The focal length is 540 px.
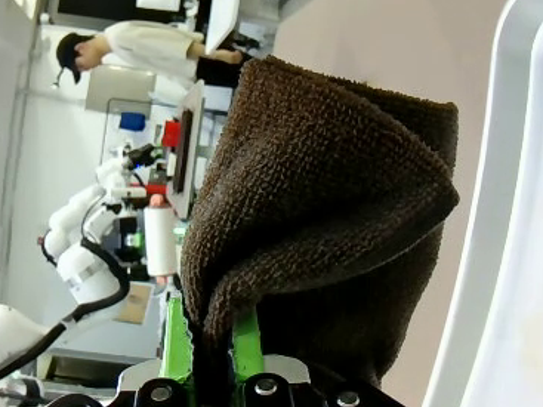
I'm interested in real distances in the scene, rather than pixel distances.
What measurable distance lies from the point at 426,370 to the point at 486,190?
16.5 cm

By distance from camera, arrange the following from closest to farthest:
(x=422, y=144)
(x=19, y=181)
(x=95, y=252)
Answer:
(x=422, y=144)
(x=95, y=252)
(x=19, y=181)

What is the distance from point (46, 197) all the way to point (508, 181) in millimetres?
5148

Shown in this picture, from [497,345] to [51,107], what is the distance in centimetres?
520.0

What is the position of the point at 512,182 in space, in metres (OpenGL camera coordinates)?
(0.166, 0.012, -0.347)

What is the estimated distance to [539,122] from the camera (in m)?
0.329

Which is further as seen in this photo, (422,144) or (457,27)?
(457,27)

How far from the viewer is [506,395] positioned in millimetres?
324

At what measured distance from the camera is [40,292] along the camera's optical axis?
495.8 cm

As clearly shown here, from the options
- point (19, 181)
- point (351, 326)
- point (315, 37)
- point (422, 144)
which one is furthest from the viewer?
point (19, 181)

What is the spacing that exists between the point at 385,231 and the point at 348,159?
20 millimetres

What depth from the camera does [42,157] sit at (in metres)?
4.905

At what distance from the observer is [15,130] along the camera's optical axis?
4.700 m

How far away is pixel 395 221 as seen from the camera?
134mm

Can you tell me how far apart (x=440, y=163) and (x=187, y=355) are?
0.261ft

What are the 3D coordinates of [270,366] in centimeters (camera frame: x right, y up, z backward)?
(0.0, -3.8, -12.2)

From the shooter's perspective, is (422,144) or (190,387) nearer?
(190,387)

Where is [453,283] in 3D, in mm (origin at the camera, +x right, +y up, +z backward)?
(145, -64, -412)

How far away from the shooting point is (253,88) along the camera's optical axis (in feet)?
0.463

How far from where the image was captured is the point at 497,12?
1.244 feet

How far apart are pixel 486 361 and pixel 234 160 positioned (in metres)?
0.293

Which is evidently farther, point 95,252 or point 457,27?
point 95,252

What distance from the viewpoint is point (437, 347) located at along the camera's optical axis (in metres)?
0.419
